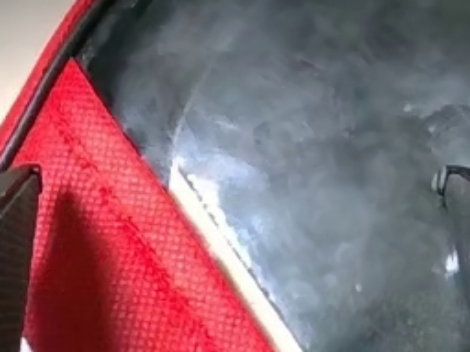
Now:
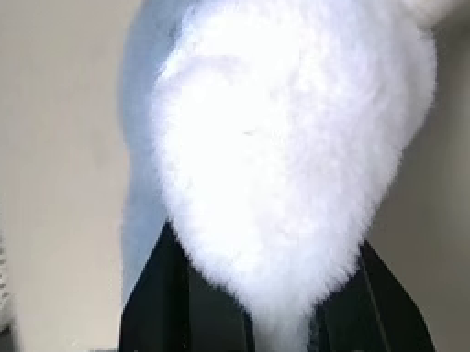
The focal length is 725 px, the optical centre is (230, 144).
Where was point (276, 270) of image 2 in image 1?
out of view
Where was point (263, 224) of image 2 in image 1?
out of view
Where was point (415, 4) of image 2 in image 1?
out of view
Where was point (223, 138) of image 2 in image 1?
out of view
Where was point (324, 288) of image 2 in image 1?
out of view
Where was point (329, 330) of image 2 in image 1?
on the gripper
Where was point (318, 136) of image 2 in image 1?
out of view
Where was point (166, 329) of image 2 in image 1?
on the gripper
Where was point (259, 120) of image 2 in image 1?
out of view
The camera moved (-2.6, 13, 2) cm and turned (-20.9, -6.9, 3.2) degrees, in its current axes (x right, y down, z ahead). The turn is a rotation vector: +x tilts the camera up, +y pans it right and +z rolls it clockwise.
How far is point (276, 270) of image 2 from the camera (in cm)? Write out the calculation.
Same point in image 1: out of view, so can't triangulate
Depth by eye ~ 10.3 cm
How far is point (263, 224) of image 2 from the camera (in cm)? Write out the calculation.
Same point in image 1: out of view, so can't triangulate
Depth by eye ~ 10.4 cm
